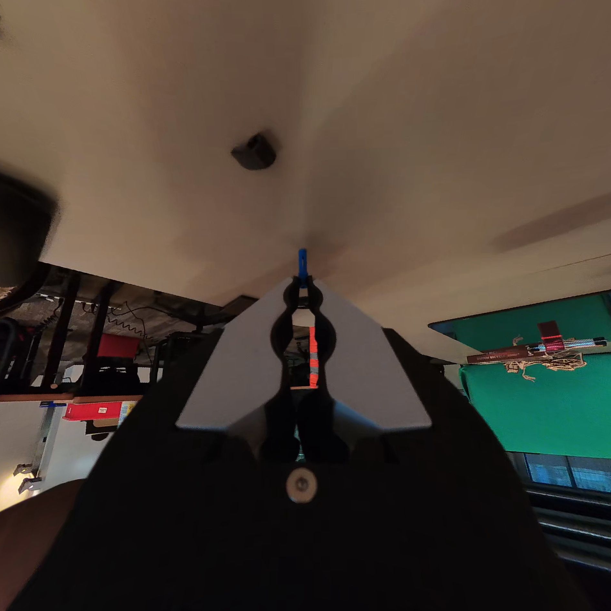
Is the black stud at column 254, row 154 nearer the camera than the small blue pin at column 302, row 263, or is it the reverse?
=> The black stud sits closer.
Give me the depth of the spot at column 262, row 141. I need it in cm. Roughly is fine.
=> About 9 cm.
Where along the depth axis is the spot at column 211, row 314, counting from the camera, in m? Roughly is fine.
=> Roughly 2.17 m from the viewpoint.
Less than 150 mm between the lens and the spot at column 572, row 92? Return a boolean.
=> true
